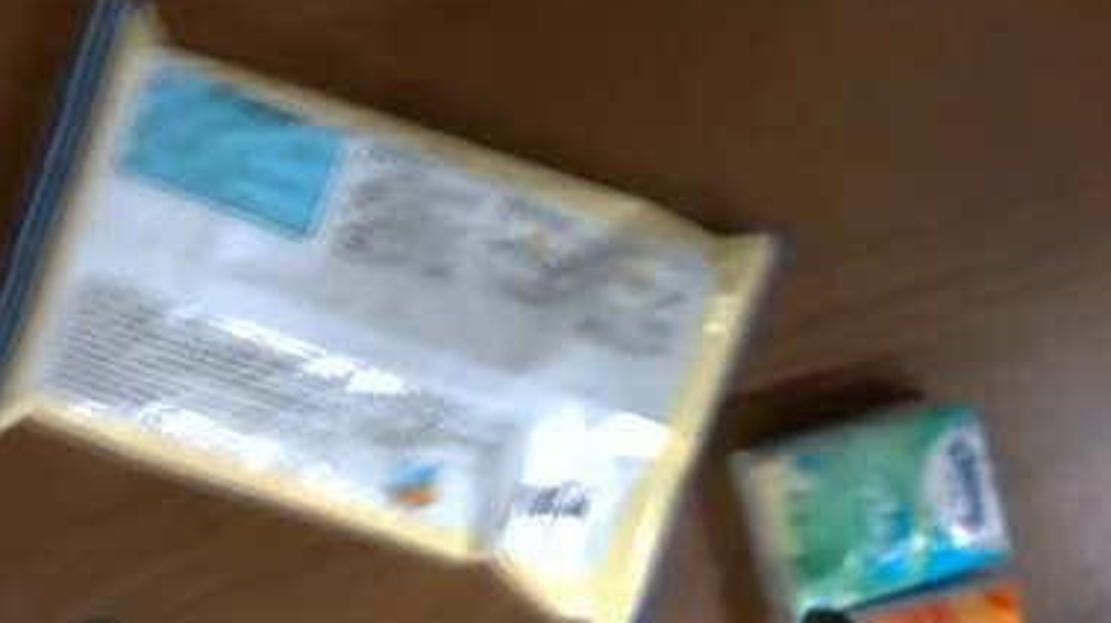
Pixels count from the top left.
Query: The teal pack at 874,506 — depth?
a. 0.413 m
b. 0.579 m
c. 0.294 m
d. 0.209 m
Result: c
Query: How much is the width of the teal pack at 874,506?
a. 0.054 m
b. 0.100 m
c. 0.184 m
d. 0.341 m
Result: a
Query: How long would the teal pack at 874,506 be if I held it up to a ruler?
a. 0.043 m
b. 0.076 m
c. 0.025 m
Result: b
